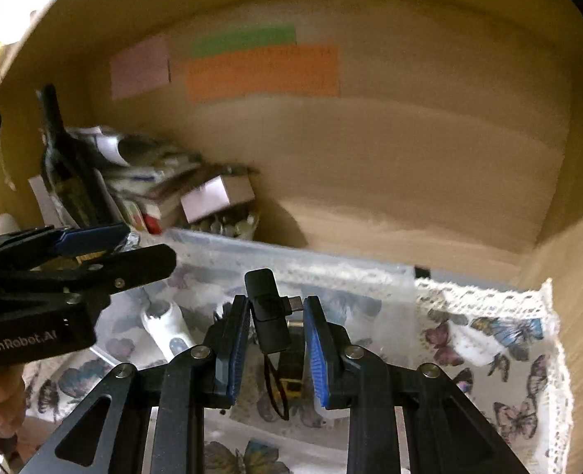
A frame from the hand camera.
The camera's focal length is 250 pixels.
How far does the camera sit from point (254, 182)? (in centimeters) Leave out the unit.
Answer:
34.7
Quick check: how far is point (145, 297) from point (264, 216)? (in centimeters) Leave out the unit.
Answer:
20.2
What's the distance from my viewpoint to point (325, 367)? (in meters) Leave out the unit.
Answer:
0.074
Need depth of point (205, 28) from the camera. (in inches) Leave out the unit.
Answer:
9.2
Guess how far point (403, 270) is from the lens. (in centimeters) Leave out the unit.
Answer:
20.5
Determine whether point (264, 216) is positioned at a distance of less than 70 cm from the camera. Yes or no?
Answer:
Yes.
